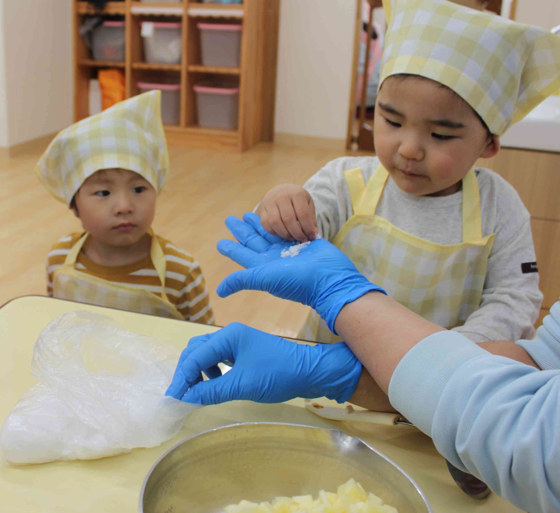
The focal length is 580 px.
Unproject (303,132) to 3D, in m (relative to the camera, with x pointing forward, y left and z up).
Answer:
(4.76, -0.19, 1.02)

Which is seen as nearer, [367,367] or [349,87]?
[367,367]

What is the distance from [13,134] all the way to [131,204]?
9.33 ft

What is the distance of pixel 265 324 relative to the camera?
2.03m

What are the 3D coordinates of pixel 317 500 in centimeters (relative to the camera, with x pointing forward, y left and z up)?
(50, -3, -21)

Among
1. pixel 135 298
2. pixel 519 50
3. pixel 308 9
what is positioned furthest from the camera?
pixel 308 9

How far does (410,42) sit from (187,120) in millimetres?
3689

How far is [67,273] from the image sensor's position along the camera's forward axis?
1.34m

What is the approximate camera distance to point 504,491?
0.46 m

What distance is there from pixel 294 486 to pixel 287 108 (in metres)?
4.44

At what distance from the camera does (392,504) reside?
1.63 feet

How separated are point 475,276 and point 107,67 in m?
4.19

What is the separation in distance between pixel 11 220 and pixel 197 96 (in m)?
2.07

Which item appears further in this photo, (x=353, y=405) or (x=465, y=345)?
(x=353, y=405)

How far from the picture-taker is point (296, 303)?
87.2 inches

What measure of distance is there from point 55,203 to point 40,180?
1.61m

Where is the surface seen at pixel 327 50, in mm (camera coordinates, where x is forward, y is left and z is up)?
(4496, -372, 1619)

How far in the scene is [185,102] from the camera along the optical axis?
4.31 m

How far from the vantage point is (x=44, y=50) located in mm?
3957

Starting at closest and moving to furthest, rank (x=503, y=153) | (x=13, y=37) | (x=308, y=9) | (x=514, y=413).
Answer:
(x=514, y=413) → (x=503, y=153) → (x=13, y=37) → (x=308, y=9)

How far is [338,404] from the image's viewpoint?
72 cm

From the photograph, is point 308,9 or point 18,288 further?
point 308,9

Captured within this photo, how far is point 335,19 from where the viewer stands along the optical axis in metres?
4.40
